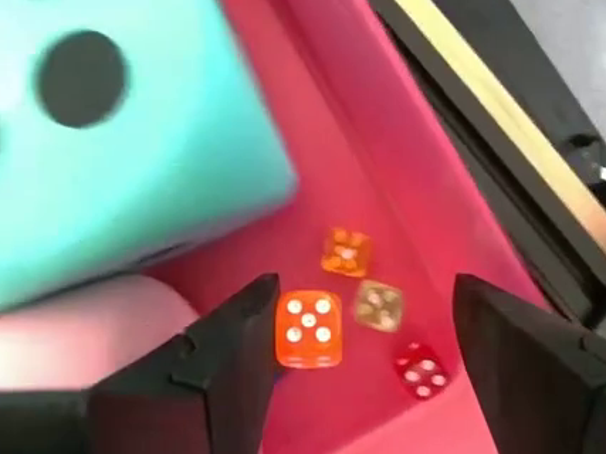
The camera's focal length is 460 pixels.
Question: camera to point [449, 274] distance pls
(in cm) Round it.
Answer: 15

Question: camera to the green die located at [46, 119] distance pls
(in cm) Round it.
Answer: 8

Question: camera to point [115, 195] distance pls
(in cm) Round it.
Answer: 8

